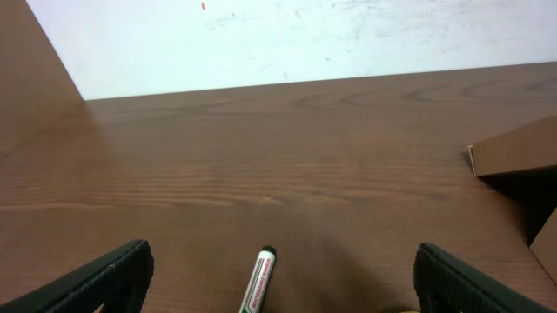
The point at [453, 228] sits 10.8 in from the camera.
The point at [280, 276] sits 10.1 in from the camera.
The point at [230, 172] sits 15.2 in from the camera.
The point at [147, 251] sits 3.7 in from the camera.
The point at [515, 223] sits 10.7 in from the camera.
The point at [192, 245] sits 11.7 in from the camera.
